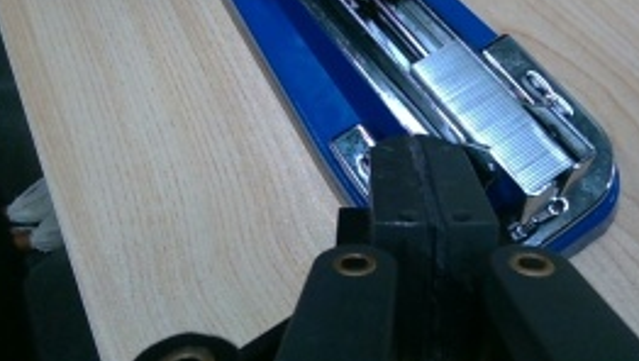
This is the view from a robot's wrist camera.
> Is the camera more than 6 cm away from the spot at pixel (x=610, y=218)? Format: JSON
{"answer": true}
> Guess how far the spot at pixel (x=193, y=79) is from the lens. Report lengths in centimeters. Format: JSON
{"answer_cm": 15.7}
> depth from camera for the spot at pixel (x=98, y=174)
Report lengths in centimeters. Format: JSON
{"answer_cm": 15.0}
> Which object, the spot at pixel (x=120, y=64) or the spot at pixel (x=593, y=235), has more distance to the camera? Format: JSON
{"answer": "spot at pixel (x=120, y=64)"}
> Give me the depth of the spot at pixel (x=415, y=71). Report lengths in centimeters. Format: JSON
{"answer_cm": 10.8}
